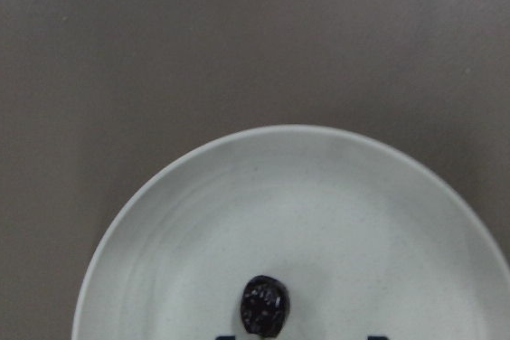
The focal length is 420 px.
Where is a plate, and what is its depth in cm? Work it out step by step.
Location: (377, 249)
Opposite edges: (104, 236), (490, 236)
Size in the image = 490 - 104 = 386 px
True size ≈ 17.0 cm
Depth = focal length * true size / size in the image = 420 * 17.0 / 386 = 18.5 cm
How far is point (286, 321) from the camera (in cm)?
20.5
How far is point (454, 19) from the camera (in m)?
0.21
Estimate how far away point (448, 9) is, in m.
0.22
